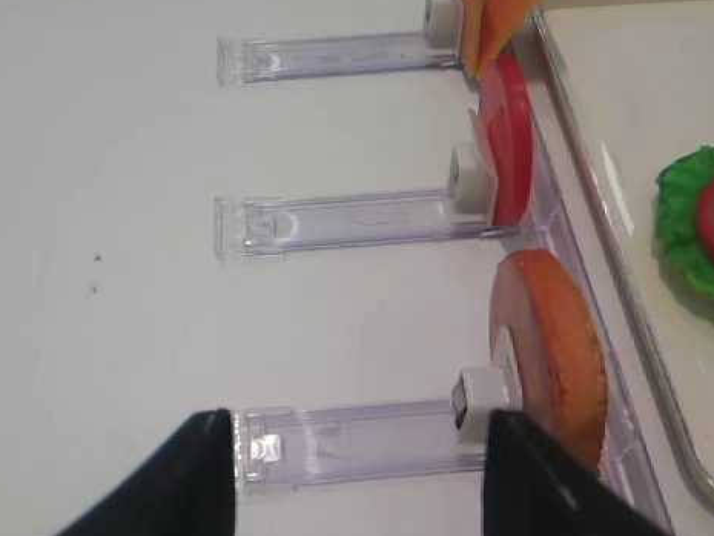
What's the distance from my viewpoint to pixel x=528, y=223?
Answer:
0.406 m
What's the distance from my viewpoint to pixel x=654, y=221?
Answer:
0.403 m
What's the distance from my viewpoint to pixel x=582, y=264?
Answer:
0.388 m
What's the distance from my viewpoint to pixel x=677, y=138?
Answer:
0.437 m
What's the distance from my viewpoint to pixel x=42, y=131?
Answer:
0.455 m
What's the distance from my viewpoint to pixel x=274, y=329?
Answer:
0.369 m
